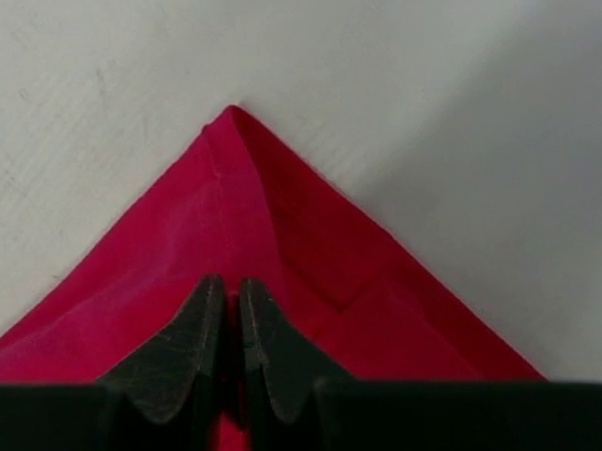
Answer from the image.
**Question:** how far away is pixel 518,58 from the camera in this shot
Reply in plain English.
**Answer:** About 198 millimetres.

**Question:** Guess how far pixel 552,192 is from the lens. Reply in plain English.
**Answer:** That's 201 millimetres.

**Question:** Measure pixel 182,374 to pixel 45,292, straight line. Reply in plain English.
**Answer:** That's roughly 169 millimetres.

**Question:** Let me know the depth of pixel 497,417. Reply in plain English.
**Answer:** About 34 millimetres from the camera.

**Question:** Please compare pixel 182,374 and pixel 166,234 and say which is nearer to the camera. Reply in plain English.
**Answer:** pixel 182,374

**Question:** the camera and pixel 45,292 less than 340 millimetres apart? Reply YES or NO.
**Answer:** YES.

